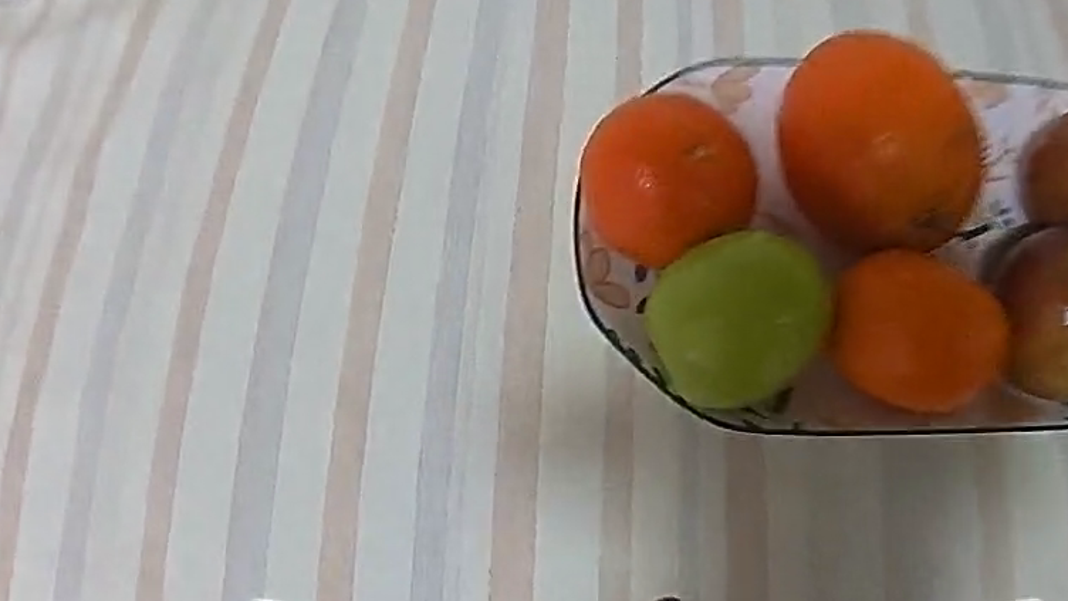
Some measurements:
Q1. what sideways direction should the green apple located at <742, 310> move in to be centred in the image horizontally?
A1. left

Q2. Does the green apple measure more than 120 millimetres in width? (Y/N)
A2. N

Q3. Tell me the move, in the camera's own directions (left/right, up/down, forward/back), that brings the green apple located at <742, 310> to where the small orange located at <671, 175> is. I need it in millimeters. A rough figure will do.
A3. 20 millimetres left, 46 millimetres up, 22 millimetres forward

